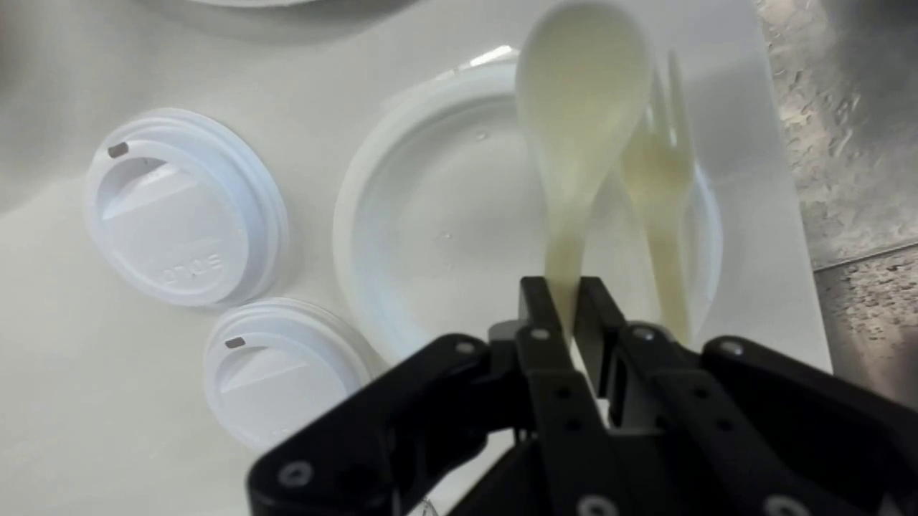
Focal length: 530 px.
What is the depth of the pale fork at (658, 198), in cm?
19.0
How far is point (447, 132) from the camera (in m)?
0.196
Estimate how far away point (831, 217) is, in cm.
35.1
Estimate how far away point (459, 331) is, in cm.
23.4
